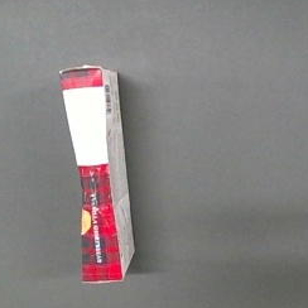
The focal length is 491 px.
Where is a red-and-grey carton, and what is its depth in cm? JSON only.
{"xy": [98, 175], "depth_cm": 46.8}
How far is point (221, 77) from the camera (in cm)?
51.6
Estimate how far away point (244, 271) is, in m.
0.557
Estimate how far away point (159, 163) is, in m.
0.533
